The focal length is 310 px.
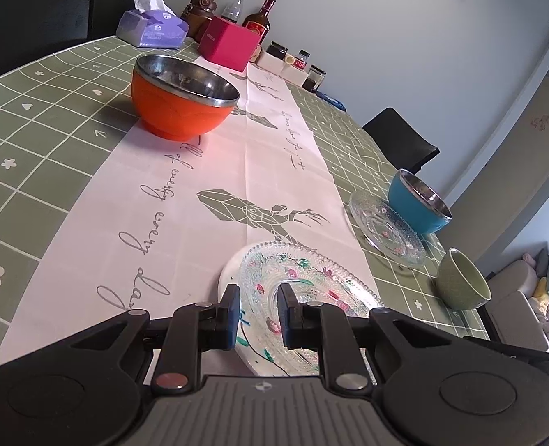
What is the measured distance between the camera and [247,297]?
20.5cm

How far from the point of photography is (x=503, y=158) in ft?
7.348

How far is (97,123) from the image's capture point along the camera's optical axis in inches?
10.98

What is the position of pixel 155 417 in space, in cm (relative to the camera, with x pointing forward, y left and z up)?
(4.7, 2.2, -3.8)

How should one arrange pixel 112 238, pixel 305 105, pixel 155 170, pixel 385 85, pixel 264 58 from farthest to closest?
pixel 385 85 → pixel 264 58 → pixel 305 105 → pixel 155 170 → pixel 112 238

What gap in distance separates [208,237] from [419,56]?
1323 mm

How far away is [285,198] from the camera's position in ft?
1.187

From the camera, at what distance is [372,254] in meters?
0.374

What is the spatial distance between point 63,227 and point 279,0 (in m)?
1.150

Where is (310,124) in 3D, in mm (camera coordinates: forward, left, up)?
(706, -87, 236)

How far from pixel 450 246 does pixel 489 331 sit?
35.35 inches

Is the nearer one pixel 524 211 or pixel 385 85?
pixel 385 85

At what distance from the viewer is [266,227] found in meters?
0.297

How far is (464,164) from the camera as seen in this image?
1.445 metres

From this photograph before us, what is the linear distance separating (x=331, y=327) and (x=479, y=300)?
1.219 feet

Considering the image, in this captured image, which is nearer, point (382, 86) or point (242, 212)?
point (242, 212)

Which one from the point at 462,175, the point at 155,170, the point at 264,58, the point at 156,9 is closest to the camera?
the point at 155,170

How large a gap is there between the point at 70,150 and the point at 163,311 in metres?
0.176

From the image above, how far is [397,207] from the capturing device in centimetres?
48.7

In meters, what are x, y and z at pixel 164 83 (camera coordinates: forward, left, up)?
(0.264, 0.107, 0.136)

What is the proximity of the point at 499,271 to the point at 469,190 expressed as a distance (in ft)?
2.726

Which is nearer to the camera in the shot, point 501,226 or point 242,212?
point 242,212

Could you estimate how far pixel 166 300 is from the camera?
0.184 m
